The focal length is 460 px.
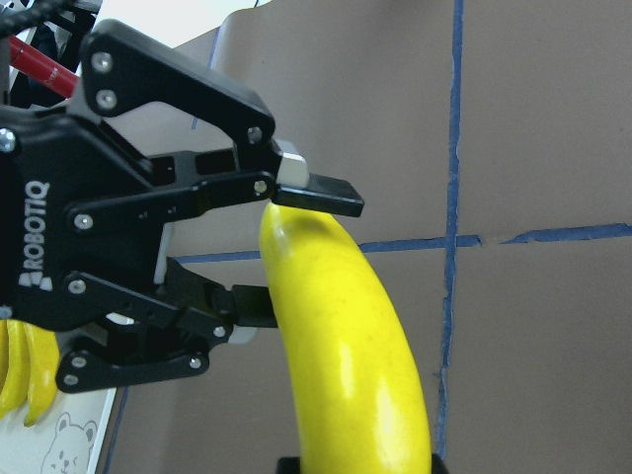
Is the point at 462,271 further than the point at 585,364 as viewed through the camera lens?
Yes

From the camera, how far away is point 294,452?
40.3 cm

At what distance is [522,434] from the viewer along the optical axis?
1.022 ft

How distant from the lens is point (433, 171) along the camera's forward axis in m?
0.422

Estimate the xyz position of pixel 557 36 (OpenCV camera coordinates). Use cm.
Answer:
(21.0, -17.4, 39.7)

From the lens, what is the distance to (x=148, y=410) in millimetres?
526

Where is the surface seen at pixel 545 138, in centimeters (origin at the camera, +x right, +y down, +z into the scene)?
(18.6, -7.9, 37.2)

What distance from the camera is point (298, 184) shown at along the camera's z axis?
160mm

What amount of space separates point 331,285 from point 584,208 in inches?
10.89

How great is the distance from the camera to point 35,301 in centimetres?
15.5

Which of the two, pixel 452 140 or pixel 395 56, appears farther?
pixel 395 56

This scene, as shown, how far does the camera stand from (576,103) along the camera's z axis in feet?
1.207

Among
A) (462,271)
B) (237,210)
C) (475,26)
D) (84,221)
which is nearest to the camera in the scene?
(84,221)

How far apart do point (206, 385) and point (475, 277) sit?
0.302 metres

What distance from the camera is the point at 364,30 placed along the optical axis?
54.0cm

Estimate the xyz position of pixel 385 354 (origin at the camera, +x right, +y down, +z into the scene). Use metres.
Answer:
(0.019, 0.033, 0.128)

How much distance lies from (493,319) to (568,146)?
149 millimetres

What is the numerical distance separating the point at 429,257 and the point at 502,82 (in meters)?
0.173

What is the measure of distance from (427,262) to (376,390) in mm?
287

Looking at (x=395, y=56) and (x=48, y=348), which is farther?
(x=48, y=348)

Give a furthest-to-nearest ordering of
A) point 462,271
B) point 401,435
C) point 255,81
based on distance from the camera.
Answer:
point 255,81
point 462,271
point 401,435

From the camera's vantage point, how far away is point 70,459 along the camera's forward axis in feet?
1.880

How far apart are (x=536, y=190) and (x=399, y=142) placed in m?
0.142
